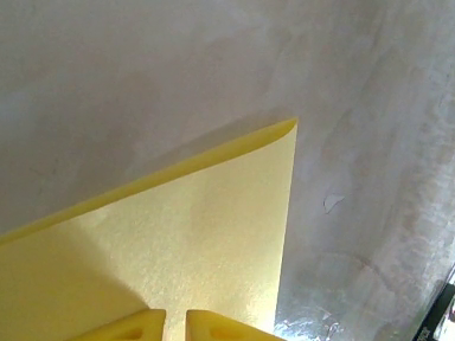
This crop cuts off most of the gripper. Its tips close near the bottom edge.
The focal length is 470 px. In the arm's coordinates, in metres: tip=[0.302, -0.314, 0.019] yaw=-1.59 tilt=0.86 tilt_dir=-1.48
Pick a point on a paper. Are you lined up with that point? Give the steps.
Paper: pixel (156, 242)
Where the gripper would land, going straight down: (159, 322)
Offset right in the picture ≈ 0.000 m
Offset up in the picture ≈ 0.020 m
Picture right, in the arm's axes = (cos(yaw), sin(yaw)) = (cos(-1.59), sin(-1.59)) = (-0.019, -1.000)
Picture up, in the arm's axes = (-sin(yaw), cos(yaw)) = (1.000, -0.019)
Move = offset right × picture right + offset up × picture up = 0.000 × (-0.019, -1.000) + 0.020 × (1.000, -0.019) = (0.020, 0.000) m
Target = tip + move = (0.302, -0.314) + (0.020, 0.000) = (0.322, -0.314) m
Distance to move = √(0.020² + 0.000²) = 0.02000 m
Lined up (within 0.02 m)? 0.02000 ≥ 0.02, so no
